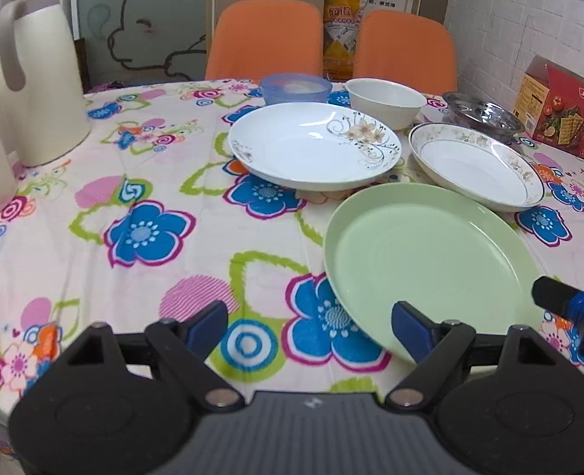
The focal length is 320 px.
larger camera distance pixel column 123, row 304 or pixel column 431, row 198	pixel column 431, row 198
green plate pixel	column 429, row 261
depth of pixel column 142, row 84	138 cm
